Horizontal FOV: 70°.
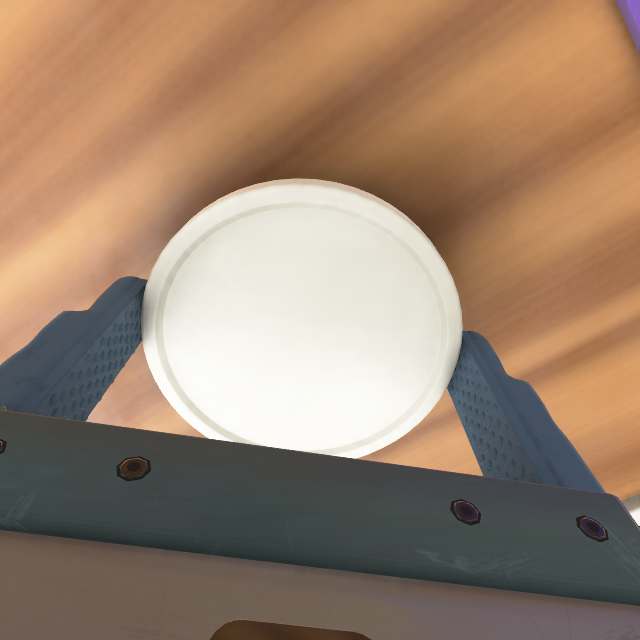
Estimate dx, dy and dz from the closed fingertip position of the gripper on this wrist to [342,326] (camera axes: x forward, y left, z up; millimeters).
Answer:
(-13, -13, 1)

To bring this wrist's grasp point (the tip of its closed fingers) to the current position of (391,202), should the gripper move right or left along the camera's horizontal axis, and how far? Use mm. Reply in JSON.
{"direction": "right", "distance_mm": 32}

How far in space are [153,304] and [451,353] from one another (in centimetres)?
9.8

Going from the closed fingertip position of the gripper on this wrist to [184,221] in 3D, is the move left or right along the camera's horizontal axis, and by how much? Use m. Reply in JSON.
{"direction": "left", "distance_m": 0.045}

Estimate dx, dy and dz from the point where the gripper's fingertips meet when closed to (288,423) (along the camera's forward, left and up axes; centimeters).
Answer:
(0.6, 0.6, -3.5)

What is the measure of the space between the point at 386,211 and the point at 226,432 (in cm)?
9.9

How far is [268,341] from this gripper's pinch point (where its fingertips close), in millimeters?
16

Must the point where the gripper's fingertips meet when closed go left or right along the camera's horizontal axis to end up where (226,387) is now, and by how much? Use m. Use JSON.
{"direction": "left", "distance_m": 0.027}

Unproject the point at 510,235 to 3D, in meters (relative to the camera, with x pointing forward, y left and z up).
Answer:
(0.176, -0.073, 0.032)

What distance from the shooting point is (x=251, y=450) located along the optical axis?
75 mm

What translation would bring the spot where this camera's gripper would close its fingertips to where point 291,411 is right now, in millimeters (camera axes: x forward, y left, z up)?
(3, 4, -30)

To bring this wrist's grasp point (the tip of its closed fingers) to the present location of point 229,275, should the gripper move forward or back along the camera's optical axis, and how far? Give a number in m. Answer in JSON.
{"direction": "back", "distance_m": 0.021}

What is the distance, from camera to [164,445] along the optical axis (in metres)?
0.072

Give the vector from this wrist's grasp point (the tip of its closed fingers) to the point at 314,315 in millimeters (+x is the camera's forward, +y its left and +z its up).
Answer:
(-14, -4, 5)

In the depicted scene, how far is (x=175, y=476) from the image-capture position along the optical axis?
6.7 centimetres

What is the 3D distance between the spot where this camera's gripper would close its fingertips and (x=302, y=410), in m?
0.030

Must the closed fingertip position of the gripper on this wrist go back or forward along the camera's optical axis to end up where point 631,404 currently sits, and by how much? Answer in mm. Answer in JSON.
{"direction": "forward", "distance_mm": 48}

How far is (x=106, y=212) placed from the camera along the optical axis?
0.567 feet

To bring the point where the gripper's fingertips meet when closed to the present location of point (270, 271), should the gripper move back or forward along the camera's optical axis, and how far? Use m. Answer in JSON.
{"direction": "back", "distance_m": 0.021}

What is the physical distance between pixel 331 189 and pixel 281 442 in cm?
9.6
